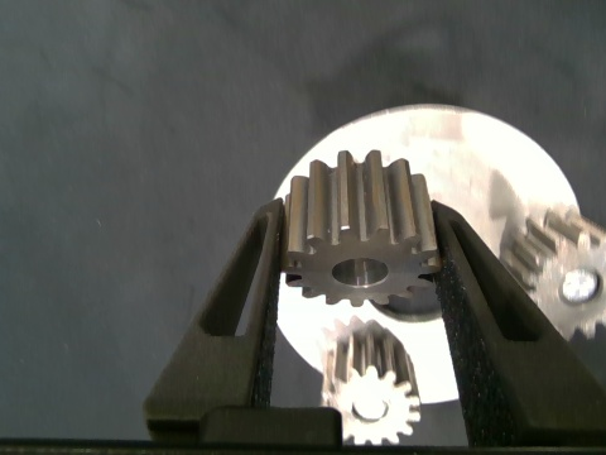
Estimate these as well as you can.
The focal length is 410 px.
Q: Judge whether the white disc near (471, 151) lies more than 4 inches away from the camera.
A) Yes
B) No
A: A) Yes
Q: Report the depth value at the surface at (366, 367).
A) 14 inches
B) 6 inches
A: B) 6 inches
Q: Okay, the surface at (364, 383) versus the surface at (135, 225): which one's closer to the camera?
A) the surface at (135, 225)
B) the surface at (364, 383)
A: B) the surface at (364, 383)
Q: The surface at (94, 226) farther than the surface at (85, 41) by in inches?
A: 1 inch
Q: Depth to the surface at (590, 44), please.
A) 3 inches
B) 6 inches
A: B) 6 inches
